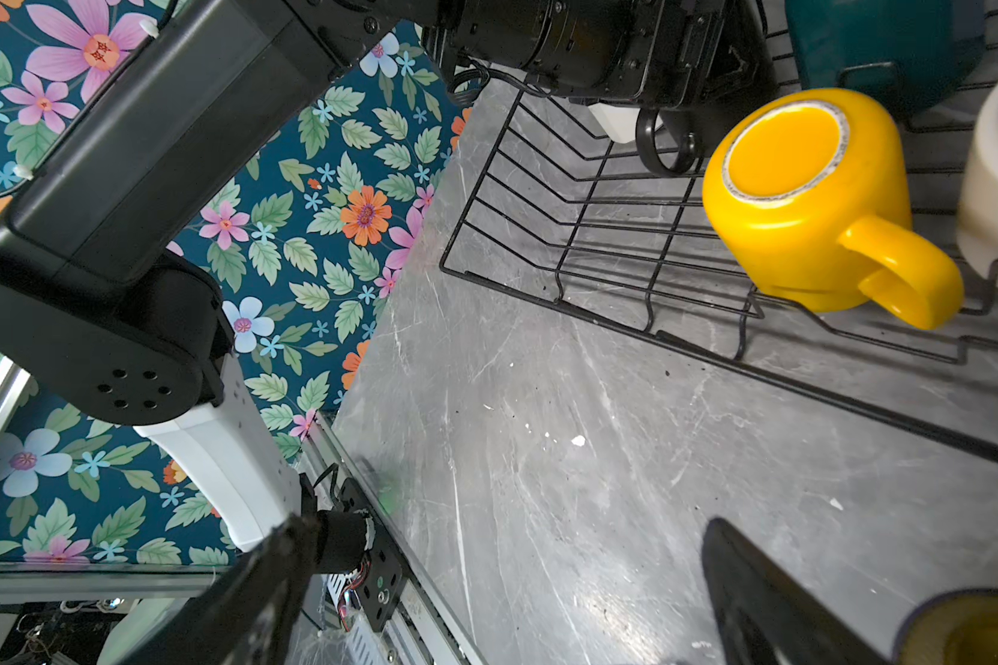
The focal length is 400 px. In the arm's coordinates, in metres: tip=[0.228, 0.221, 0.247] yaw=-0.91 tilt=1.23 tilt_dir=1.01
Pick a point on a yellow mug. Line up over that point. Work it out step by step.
Yellow mug: pixel (804, 183)
Going straight down, the gripper lands at: (779, 580)
Gap right in the picture: about 0.092 m
Gap up in the picture: about 0.133 m
Picture right, in the arm's axes = (cos(yaw), sin(yaw)) = (cos(-0.91), sin(-0.91)) = (0.614, -0.790)
Picture up, in the arm's axes = (-sin(yaw), cos(yaw)) = (0.790, 0.614)
Move = gap right * picture right + gap up * picture up = 0.092 * (0.614, -0.790) + 0.133 * (0.790, 0.614) = (0.162, 0.009) m
Goal = tip + move = (0.228, 0.221) + (0.162, 0.009) = (0.390, 0.230) m
Distance to move = sqrt(0.162^2 + 0.009^2) = 0.162 m
Already lined up (within 0.02 m)? 0.162 >= 0.02, so no
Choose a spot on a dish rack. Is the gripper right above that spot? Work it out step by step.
Dish rack: pixel (588, 236)
Going straight down, the gripper lands at: (779, 580)
Gap right in the picture: about -0.072 m
Gap up in the picture: about 0.297 m
Picture right, in the arm's axes = (cos(yaw), sin(yaw)) = (cos(-0.91), sin(-0.91)) = (0.614, -0.790)
Picture up, in the arm's axes = (-sin(yaw), cos(yaw)) = (0.790, 0.614)
Move = gap right * picture right + gap up * picture up = -0.072 * (0.614, -0.790) + 0.297 * (0.790, 0.614) = (0.190, 0.239) m
Goal = tip + move = (0.228, 0.221) + (0.190, 0.239) = (0.418, 0.460) m
Distance to move = sqrt(0.190^2 + 0.239^2) = 0.305 m
Lined up (within 0.02 m)? 0.305 >= 0.02, so no
